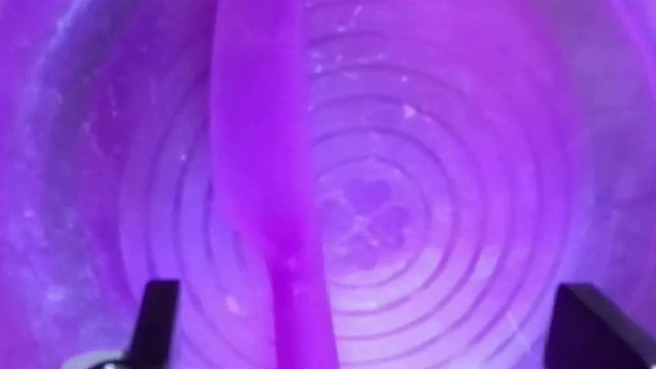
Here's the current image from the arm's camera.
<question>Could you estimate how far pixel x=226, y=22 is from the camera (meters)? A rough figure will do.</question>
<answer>Approximately 0.16 meters.</answer>
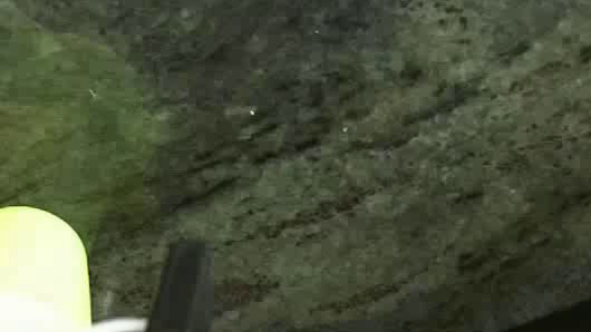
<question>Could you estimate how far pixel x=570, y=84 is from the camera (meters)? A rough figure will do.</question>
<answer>Approximately 0.38 meters.</answer>
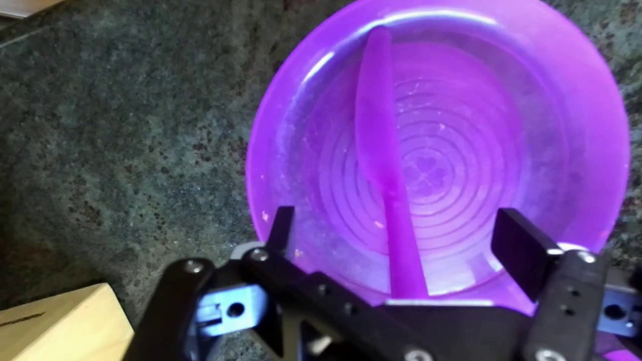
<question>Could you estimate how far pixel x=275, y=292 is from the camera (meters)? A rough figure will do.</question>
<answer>Approximately 0.10 meters.</answer>
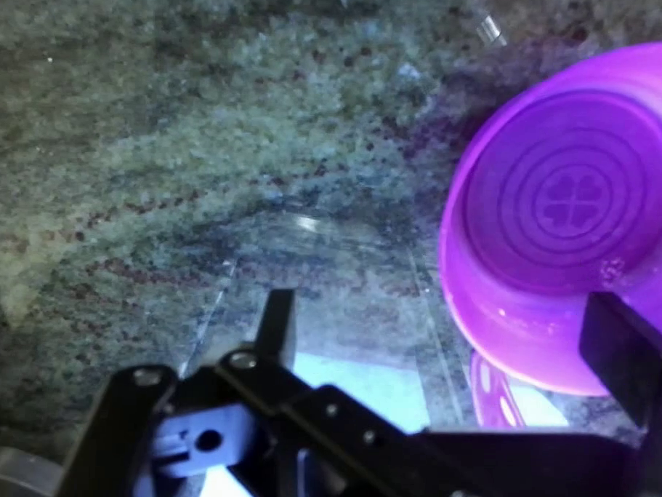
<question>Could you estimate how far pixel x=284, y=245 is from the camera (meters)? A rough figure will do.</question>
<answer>Approximately 0.22 meters.</answer>
